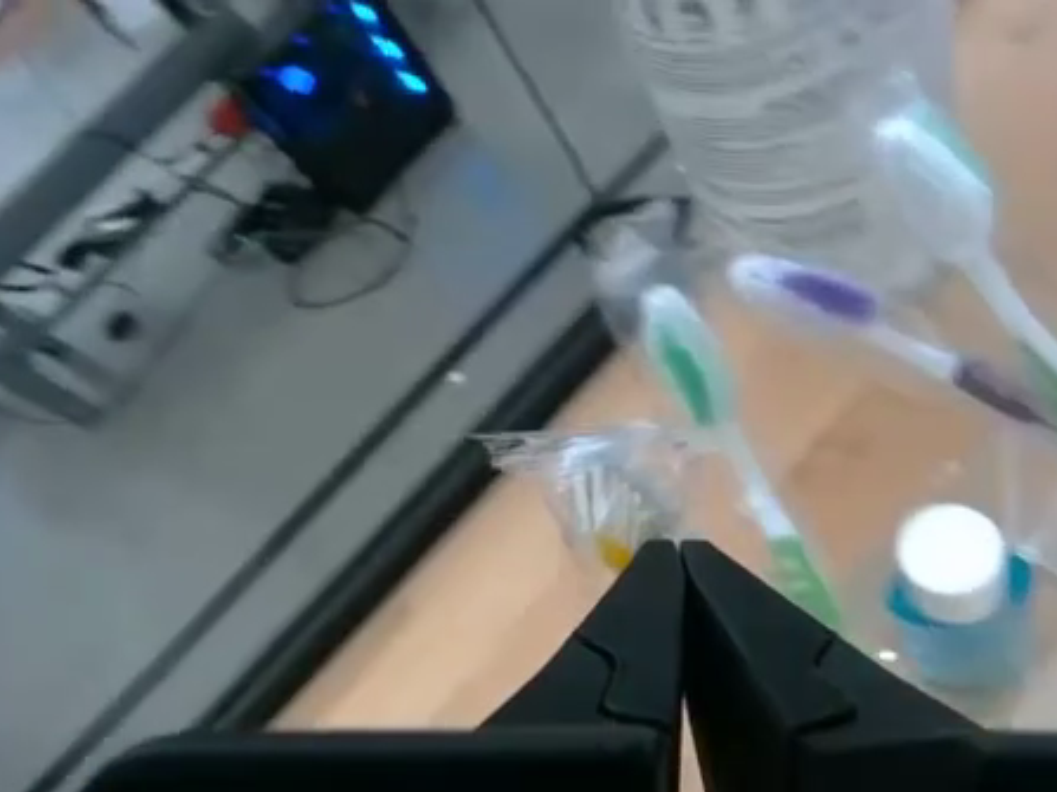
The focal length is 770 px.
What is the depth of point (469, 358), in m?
1.76
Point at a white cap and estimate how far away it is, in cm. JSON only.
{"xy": [951, 542], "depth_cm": 17.0}
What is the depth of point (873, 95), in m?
0.24
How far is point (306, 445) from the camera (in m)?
1.83
